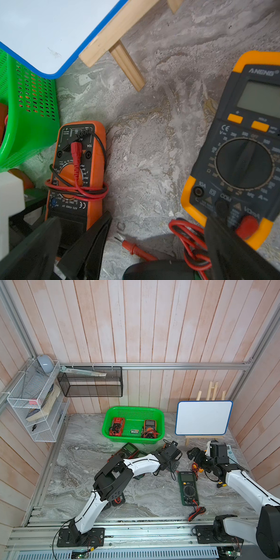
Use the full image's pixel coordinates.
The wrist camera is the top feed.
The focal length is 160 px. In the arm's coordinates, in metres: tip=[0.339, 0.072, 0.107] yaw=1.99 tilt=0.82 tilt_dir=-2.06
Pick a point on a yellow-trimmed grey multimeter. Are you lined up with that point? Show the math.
Yellow-trimmed grey multimeter: pixel (258, 145)
Where the gripper would land if it went straight down: (183, 198)
Offset right in the image: about 0.069 m
Offset up in the image: about 0.049 m
Image right, in the arm's axes = (cos(yaw), sin(yaw)) = (cos(1.99), sin(1.99)) = (-0.407, 0.913)
Image up, in the arm's axes = (-sin(yaw), cos(yaw)) = (-0.913, -0.407)
Move = offset right * image right + offset up * image up = 0.069 * (-0.407, 0.913) + 0.049 * (-0.913, -0.407) = (-0.073, 0.043) m
Goal = tip + move = (0.339, 0.072) + (-0.073, 0.043) = (0.266, 0.115) m
Distance to move = sqrt((-0.073)^2 + 0.043^2) = 0.085 m
Lined up (within 0.02 m)? 0.085 >= 0.02, so no
